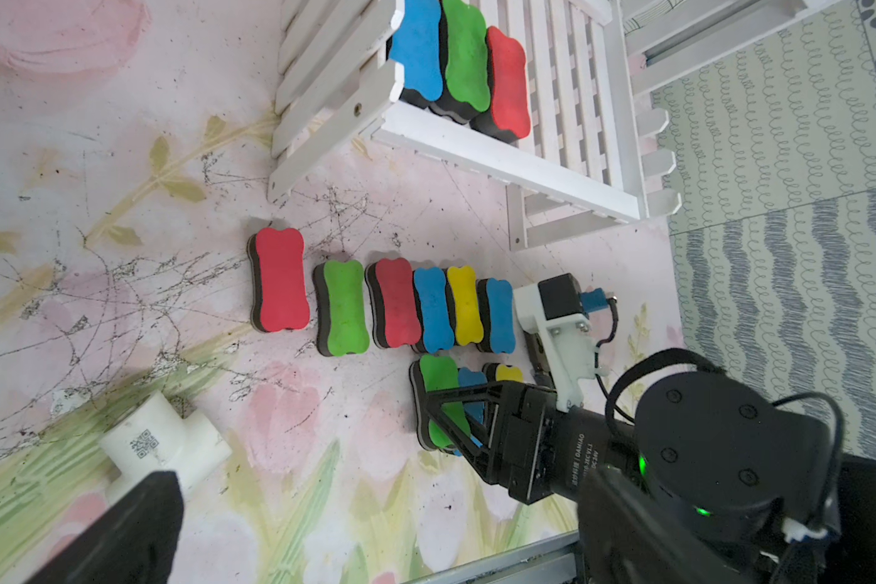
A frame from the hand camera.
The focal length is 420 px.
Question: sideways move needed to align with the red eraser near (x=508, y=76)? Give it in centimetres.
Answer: 8.4 centimetres to the right.

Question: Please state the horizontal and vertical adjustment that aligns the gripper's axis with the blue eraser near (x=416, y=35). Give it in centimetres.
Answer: Move the gripper 2.0 centimetres to the right and 8.4 centimetres up.

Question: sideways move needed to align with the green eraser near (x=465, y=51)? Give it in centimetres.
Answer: 5.2 centimetres to the right.

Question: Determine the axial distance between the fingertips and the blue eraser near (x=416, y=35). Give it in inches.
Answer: Around 8.1 inches forward.

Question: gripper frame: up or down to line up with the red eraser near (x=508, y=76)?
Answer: To aim directly at the red eraser near (x=508, y=76), the end effector must shift, in its own frame, up.

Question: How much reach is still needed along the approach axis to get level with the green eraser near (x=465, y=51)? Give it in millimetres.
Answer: 224 millimetres or so.

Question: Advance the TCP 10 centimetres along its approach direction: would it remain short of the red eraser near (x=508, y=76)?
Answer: yes

